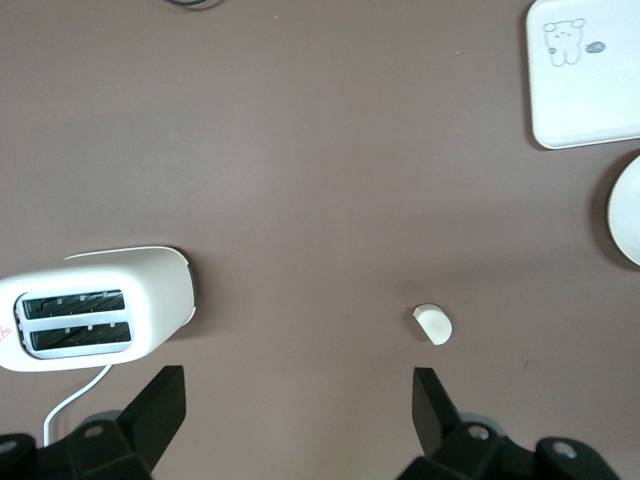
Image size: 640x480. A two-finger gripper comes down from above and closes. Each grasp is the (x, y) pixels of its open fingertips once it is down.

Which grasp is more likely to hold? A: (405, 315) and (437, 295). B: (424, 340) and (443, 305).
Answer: B

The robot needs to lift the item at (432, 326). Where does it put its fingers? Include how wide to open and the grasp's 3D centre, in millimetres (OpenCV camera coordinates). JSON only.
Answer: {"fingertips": [[416, 330], [447, 309]], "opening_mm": 60, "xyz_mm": [176, 122, 625]}

